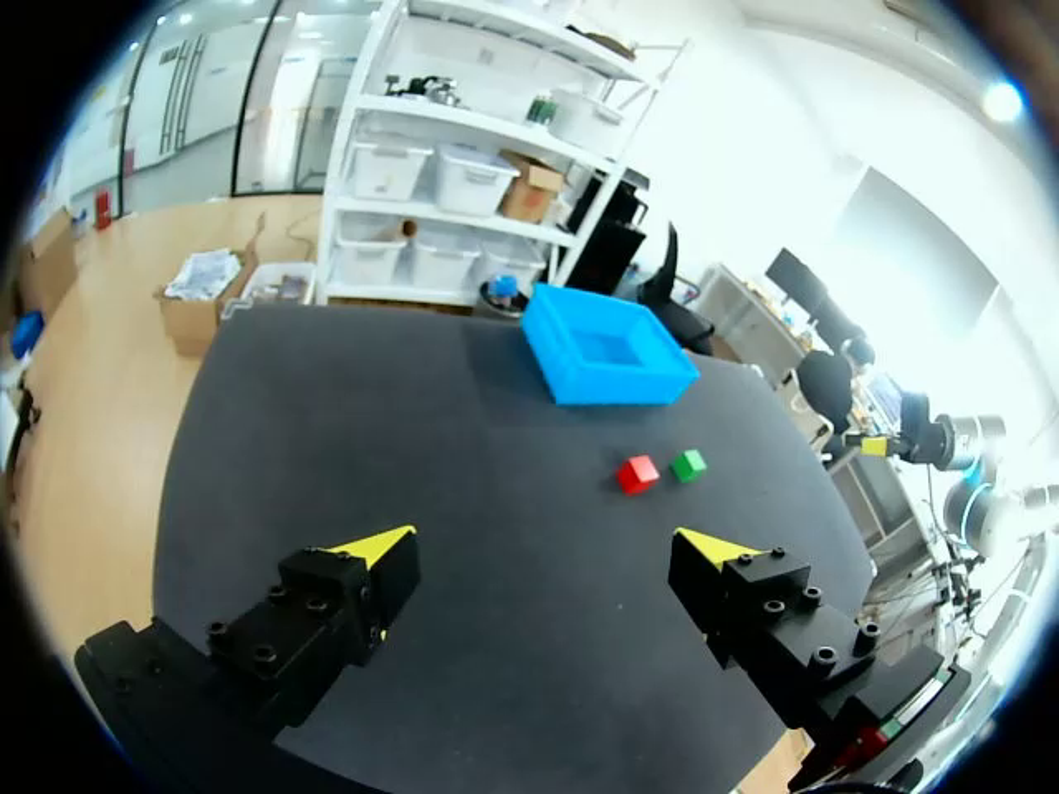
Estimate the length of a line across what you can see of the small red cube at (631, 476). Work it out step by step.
Physical span: about 4.5 cm
Endpoints: (619, 483), (655, 465)
Span in pixels = sqrt((655 - 619)^2 + (483 - 465)^2) = 40 px
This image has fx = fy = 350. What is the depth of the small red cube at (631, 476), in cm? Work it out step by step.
Depth = focal length * physical span / span in pixels = 350 * 4.5 / 40 = 39.4 cm
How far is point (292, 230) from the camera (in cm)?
171.8
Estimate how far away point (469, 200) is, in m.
1.157
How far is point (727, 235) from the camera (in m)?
2.303
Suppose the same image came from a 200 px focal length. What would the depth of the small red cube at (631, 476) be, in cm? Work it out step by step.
Depth = focal length * physical span / span in pixels = 200 * 4.5 / 40 = 22.5 cm
